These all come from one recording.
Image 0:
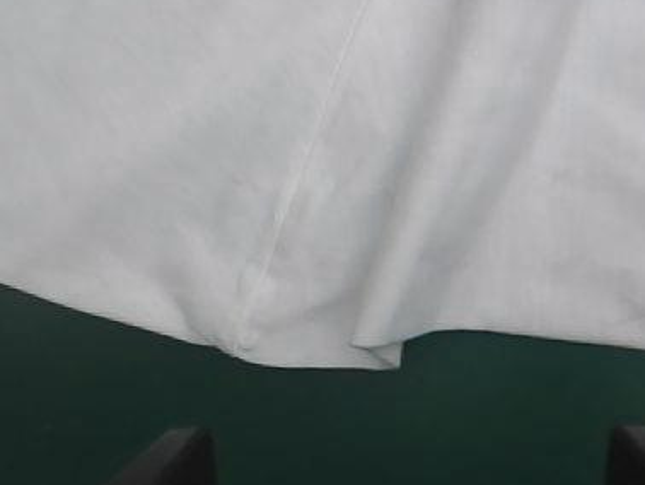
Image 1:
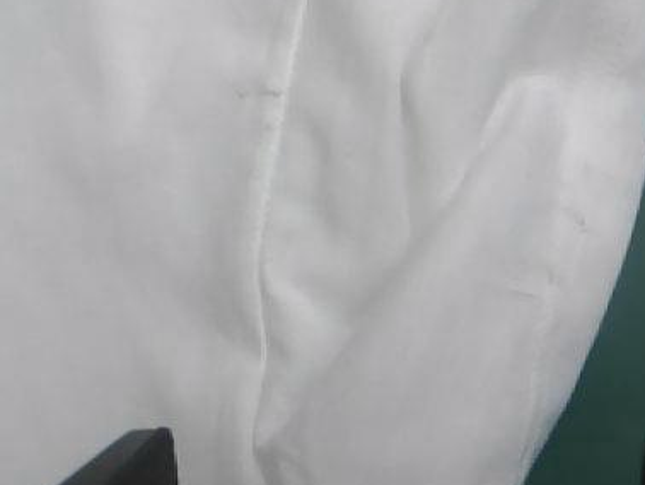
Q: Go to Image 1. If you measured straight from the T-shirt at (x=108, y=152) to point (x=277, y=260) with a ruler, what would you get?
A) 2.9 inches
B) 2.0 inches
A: B
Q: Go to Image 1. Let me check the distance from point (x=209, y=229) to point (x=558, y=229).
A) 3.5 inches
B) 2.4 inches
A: A
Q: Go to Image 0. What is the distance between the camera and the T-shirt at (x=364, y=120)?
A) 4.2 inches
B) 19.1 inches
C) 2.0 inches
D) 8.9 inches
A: D
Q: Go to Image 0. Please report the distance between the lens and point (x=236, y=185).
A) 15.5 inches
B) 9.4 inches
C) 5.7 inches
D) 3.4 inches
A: B
